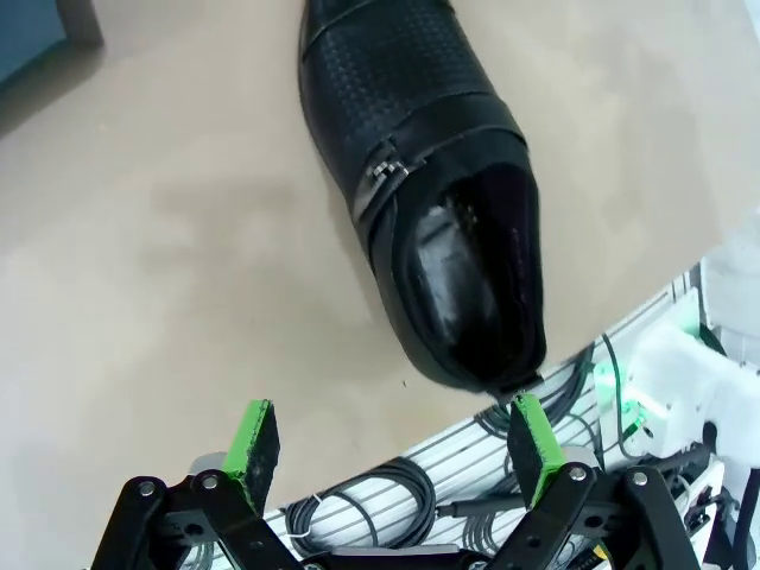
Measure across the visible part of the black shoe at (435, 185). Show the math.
True size ≈ 8.4 cm
Edges: (353, 220), (526, 147)
Apparent size = √((526 − 353)² + (220 − 147)²) = 188 px
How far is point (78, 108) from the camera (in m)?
0.192
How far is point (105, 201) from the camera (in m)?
0.209
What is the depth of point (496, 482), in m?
0.511
